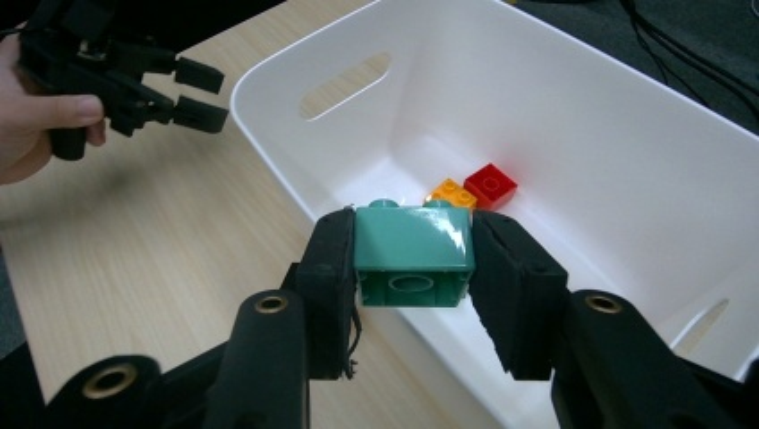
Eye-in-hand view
Question: Which of the teal brick at pixel (412, 251) or the red brick at pixel (491, 185) has the larger y coordinate if y increases upward in the image?
Answer: the red brick

Question: If the gripper is at the image centre, which way, left or right, must it move in the image to get away from the white bin at pixel (629, 161)?
Answer: left

